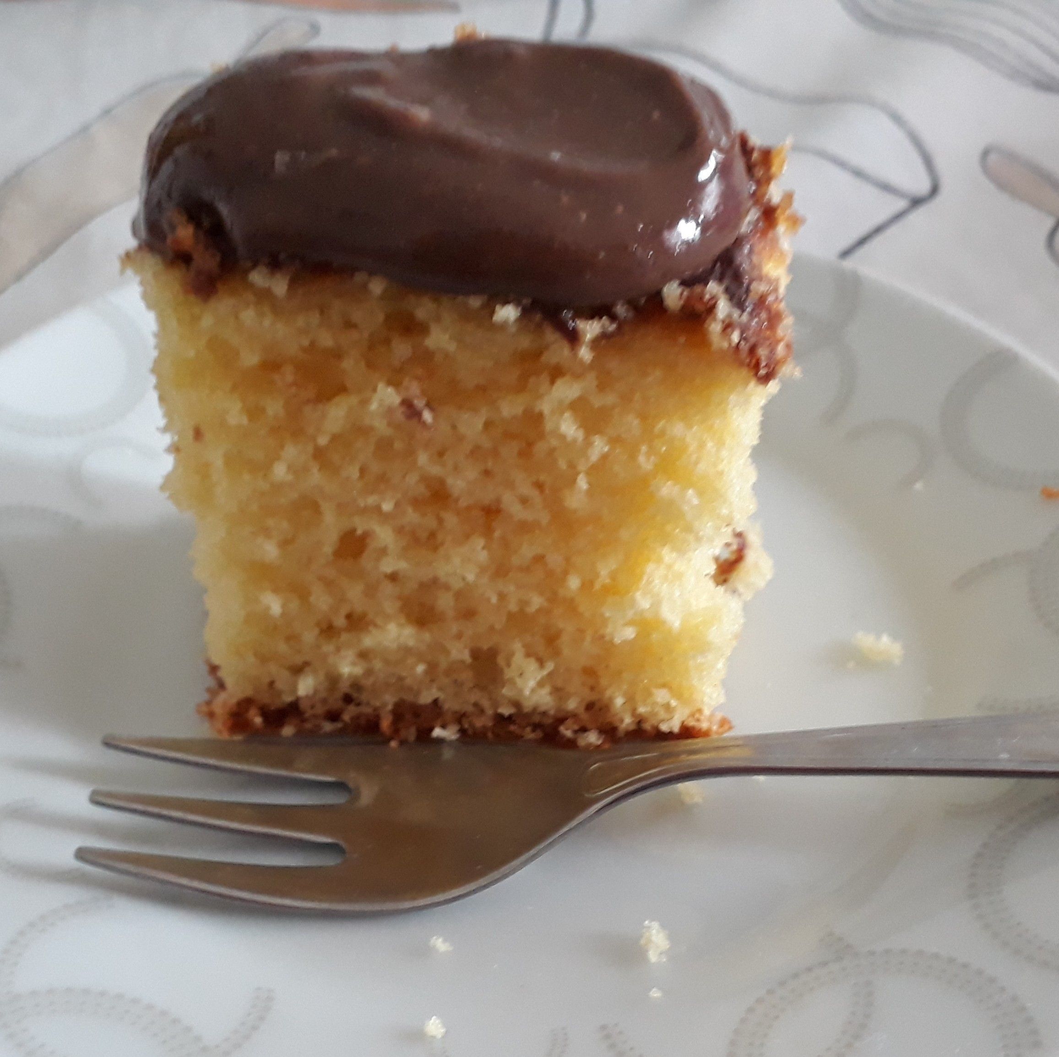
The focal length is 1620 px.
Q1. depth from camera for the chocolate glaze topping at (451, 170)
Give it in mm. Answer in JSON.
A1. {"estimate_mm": 148}

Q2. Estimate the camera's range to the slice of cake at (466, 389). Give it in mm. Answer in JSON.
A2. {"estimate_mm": 159}

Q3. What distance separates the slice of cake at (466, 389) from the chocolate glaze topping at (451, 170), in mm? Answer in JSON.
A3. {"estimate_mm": 22}

